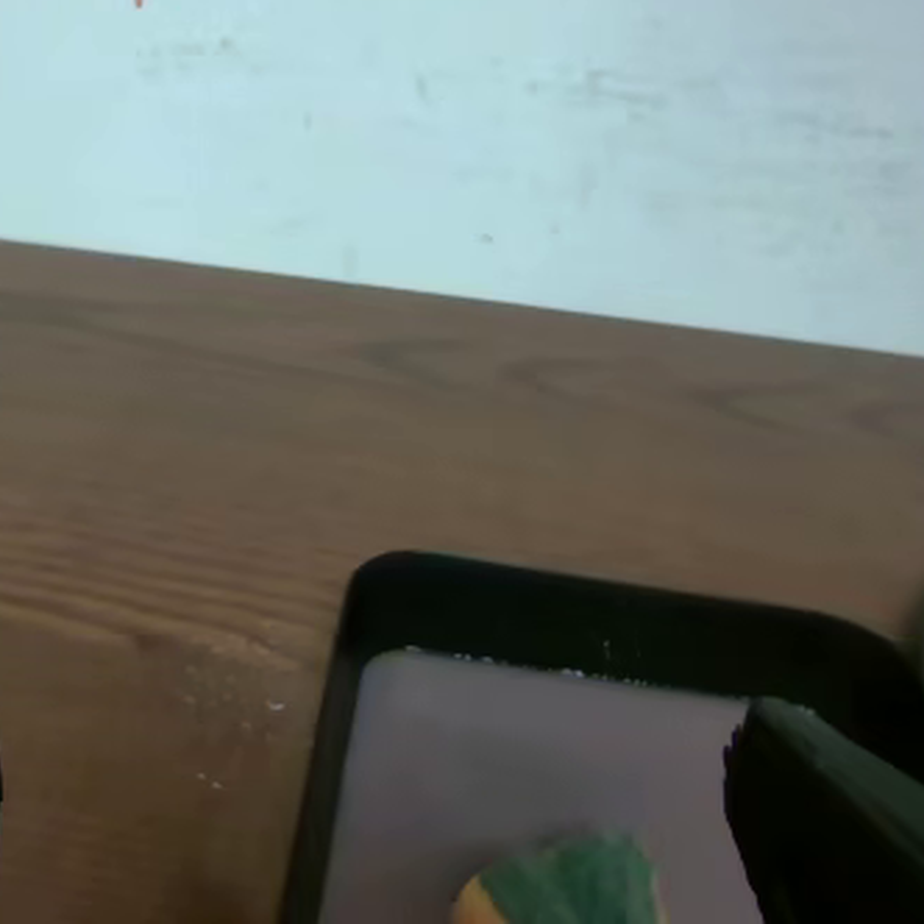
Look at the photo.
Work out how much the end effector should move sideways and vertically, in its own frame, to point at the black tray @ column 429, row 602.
Go 2.2 cm right and 12.1 cm down.

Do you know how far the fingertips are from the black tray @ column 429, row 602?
My estimate: 22.1 cm.

